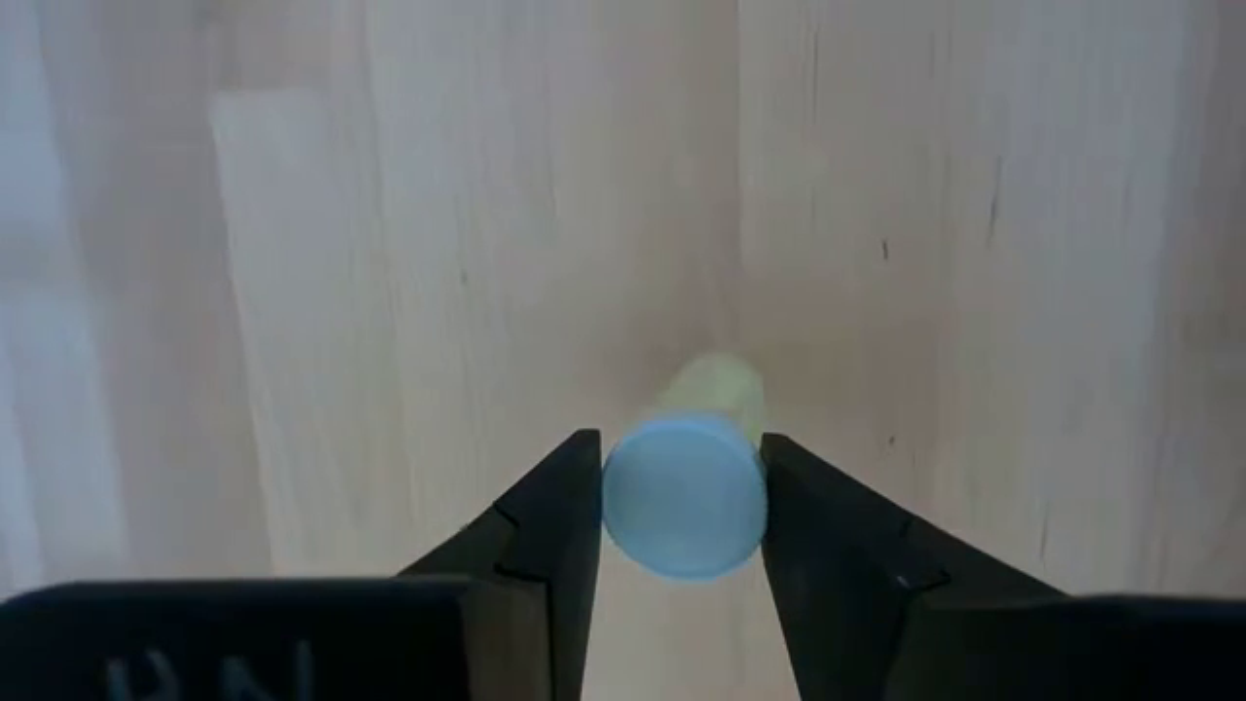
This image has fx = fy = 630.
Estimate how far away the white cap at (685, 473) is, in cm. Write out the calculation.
Physical size ~ 2.5 cm
Edge pixels: (685, 413), (685, 579)
Size in pixels = 579 - 413 = 166 px
Depth = focal length * physical size / size in pixels = 630 * 2.5 / 166 = 9.5 cm
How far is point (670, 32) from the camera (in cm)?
14.8
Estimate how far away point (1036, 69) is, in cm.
13.9
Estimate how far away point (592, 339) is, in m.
0.163
